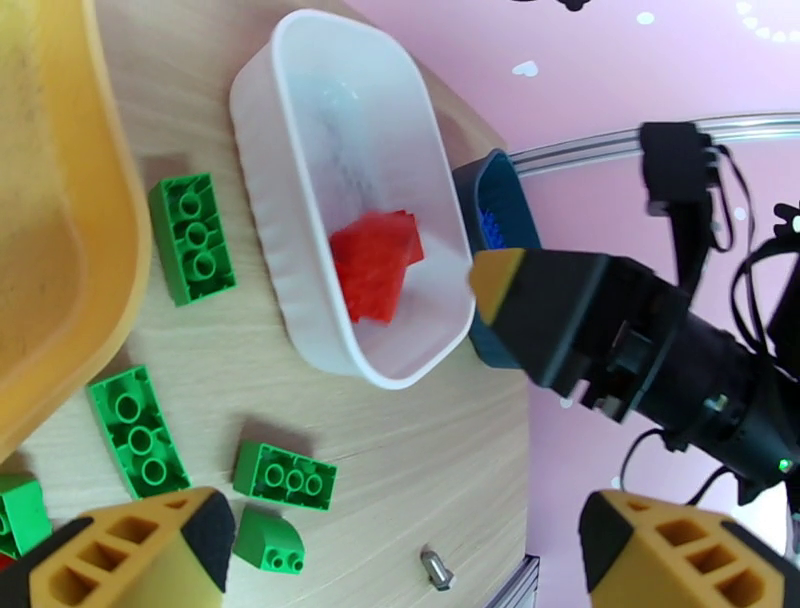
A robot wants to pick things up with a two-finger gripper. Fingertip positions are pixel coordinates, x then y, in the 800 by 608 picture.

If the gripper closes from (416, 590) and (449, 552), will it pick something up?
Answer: Yes

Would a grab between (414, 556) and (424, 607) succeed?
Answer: No

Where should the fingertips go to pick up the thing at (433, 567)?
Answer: [[419, 586], [447, 554]]

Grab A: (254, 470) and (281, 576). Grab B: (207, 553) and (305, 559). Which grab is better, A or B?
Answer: B

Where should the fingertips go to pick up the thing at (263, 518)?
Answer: [[228, 524], [301, 529]]

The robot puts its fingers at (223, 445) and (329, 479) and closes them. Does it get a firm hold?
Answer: Yes

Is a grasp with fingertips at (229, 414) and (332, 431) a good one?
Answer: No

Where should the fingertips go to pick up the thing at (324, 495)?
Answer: [[270, 515], [288, 434]]

